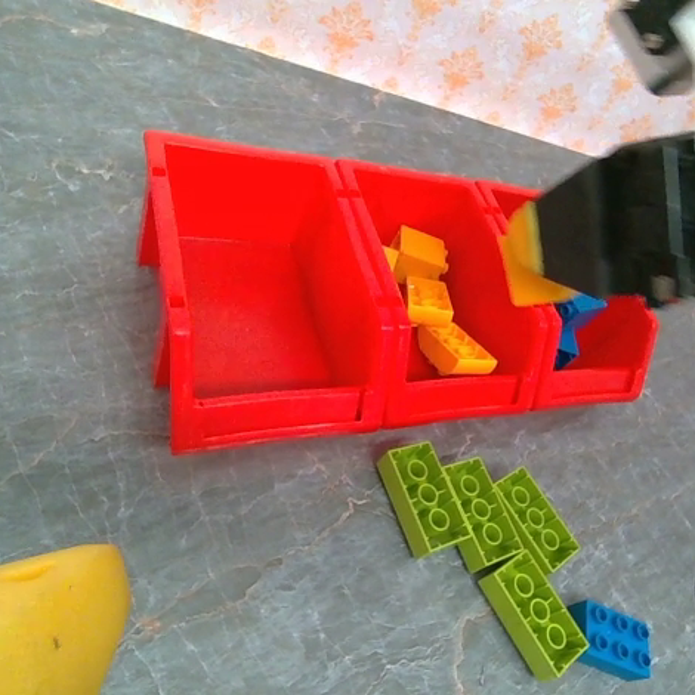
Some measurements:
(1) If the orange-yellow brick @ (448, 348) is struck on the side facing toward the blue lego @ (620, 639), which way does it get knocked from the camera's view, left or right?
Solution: Left
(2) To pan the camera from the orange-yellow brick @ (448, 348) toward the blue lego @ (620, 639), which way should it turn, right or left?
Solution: Right
